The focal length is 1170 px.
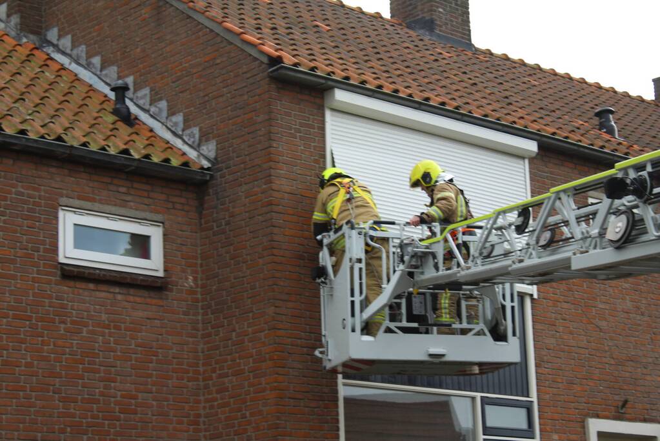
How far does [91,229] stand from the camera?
40.2 feet

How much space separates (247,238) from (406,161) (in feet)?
7.34

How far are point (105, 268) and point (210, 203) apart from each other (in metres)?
1.54

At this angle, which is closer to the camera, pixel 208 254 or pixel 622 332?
pixel 208 254

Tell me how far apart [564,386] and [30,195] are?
6.89 meters

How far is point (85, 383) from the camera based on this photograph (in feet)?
38.2

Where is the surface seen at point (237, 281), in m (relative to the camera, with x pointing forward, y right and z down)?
(12.44, -0.99, 0.65)

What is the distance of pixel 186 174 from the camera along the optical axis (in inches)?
509

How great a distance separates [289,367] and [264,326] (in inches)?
19.6

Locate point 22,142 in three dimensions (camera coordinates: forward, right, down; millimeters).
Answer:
(11758, -3090, -786)

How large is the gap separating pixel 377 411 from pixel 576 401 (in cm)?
320

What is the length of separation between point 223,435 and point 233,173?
2.84m

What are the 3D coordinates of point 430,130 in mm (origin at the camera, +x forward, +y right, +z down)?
(13797, 1188, -1067)

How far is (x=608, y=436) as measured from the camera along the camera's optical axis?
14.8 metres

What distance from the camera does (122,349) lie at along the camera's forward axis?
472 inches

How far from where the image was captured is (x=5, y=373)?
11.1 metres

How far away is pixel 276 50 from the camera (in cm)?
1284

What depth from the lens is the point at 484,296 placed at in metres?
11.8

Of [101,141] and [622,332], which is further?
[622,332]

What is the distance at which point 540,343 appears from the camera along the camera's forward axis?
14.3 metres

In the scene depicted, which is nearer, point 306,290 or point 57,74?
point 306,290
